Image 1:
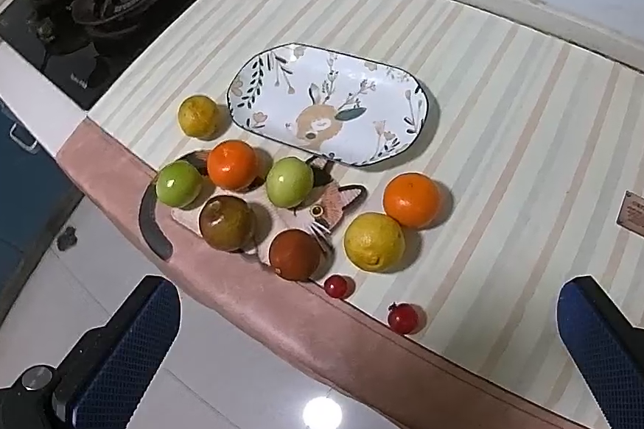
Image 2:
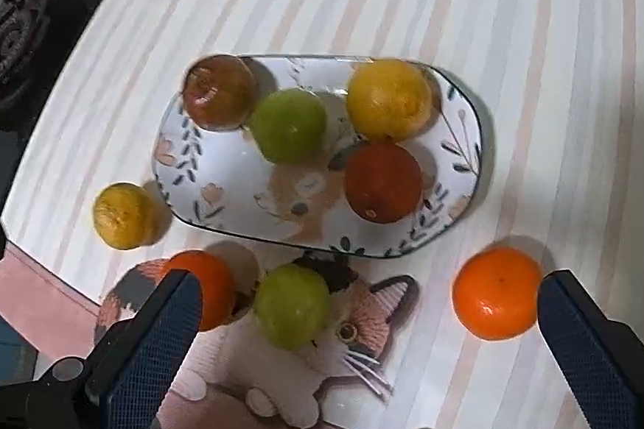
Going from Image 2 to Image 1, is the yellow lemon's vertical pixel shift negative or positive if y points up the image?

negative

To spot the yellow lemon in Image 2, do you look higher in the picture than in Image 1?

yes

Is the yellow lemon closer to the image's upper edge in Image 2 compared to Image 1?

yes

